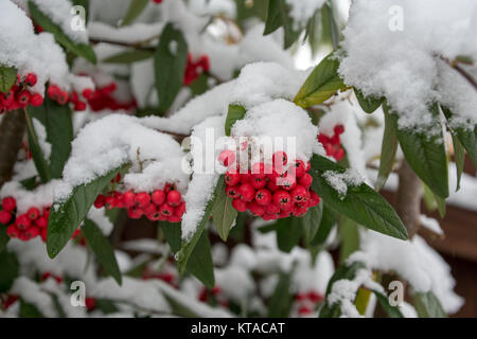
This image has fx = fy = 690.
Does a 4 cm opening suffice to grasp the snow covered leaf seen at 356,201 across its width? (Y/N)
Y
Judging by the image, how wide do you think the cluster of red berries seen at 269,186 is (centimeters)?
5.6
